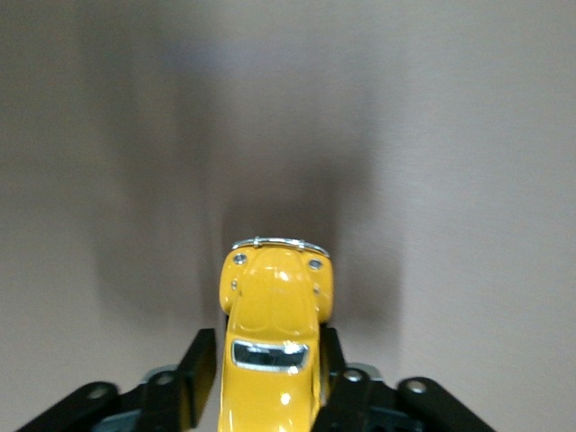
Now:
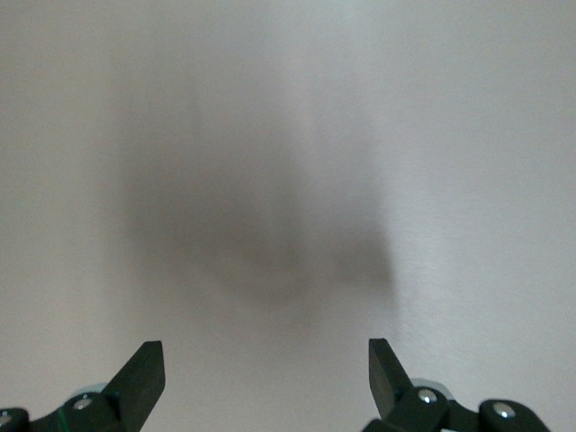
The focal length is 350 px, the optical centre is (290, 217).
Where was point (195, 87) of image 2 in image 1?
out of view
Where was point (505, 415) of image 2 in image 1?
on the gripper
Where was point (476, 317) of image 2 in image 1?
out of view
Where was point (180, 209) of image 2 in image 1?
[163, 100]
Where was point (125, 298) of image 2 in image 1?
[55, 242]
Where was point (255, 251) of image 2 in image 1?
[291, 194]
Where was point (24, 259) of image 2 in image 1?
out of view
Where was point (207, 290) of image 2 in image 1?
[202, 246]
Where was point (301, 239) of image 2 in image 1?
[375, 186]
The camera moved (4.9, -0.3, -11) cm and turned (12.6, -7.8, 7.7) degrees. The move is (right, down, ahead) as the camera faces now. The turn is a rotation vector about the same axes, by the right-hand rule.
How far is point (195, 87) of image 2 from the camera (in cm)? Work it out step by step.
Match in image 1: out of view, so can't triangulate
Depth ≈ 28.2 cm
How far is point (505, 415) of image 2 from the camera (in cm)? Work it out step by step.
Match in image 1: it moves with the camera, so can't triangulate
Depth ≈ 9.3 cm
